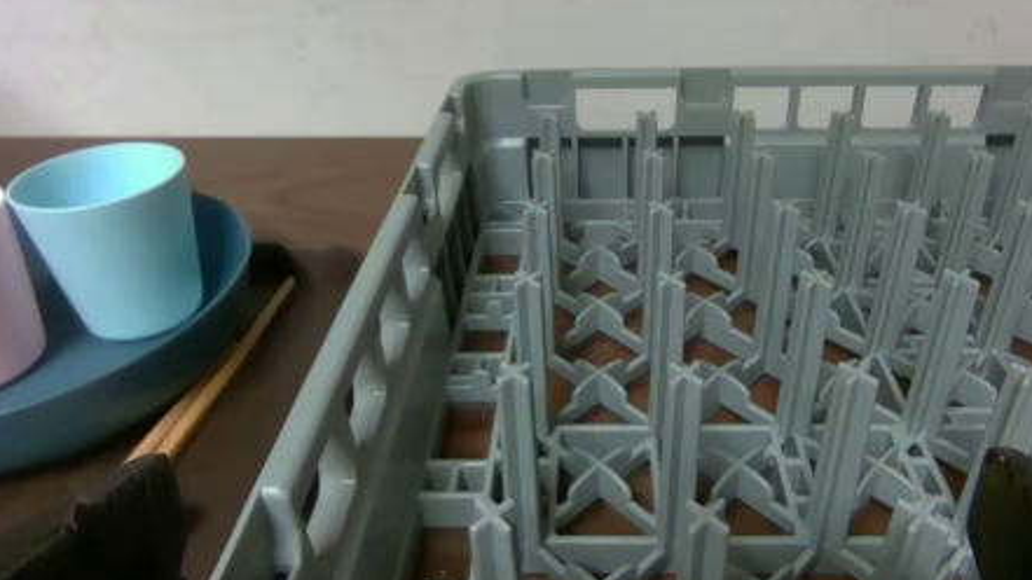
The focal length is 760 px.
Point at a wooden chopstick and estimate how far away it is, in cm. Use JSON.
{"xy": [183, 426], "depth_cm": 32.9}
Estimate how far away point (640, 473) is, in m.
0.309
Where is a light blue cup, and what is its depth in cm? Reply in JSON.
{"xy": [141, 286], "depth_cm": 36.3}
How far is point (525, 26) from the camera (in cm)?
57.3
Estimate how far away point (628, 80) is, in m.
0.451
